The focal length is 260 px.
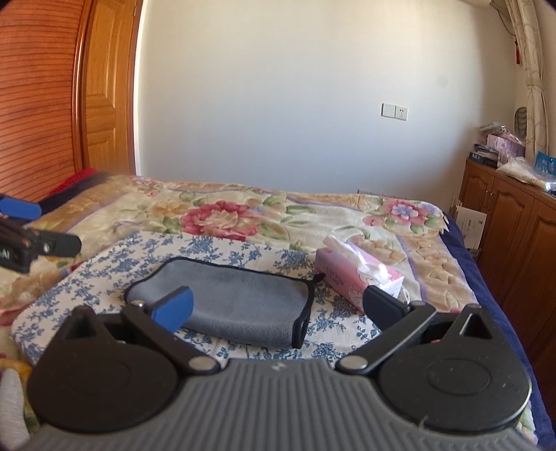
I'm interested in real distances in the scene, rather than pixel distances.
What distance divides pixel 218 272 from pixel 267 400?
1.552 ft

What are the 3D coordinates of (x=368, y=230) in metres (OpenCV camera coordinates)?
(0.279, 0.009, 0.782)

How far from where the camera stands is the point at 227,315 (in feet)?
1.25

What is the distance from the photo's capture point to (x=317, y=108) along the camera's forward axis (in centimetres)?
155.4

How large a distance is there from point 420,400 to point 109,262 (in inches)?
24.75

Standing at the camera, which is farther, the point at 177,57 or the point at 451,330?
the point at 177,57

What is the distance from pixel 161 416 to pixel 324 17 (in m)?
1.93

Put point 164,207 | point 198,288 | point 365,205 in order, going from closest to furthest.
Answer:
1. point 198,288
2. point 164,207
3. point 365,205

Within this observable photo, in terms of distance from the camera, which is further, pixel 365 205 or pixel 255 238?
pixel 365 205

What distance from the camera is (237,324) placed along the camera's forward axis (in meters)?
0.35

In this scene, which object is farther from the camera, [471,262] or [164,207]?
[164,207]

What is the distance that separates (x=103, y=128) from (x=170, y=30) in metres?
0.94

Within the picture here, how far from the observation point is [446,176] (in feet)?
5.01

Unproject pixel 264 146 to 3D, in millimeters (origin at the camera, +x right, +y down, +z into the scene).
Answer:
(-102, -564, 1724)

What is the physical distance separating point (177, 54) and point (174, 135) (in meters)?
0.67

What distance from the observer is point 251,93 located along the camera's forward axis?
5.219ft

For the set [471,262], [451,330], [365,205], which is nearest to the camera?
[451,330]

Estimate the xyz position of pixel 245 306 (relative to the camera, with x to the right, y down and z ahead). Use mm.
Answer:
(-57, 131, 412)

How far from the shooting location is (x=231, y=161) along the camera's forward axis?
1.81 m

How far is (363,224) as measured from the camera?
820 millimetres

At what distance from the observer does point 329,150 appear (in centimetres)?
164.7

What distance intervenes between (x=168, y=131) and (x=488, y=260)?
2391mm

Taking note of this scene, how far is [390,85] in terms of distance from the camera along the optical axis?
1.39 meters
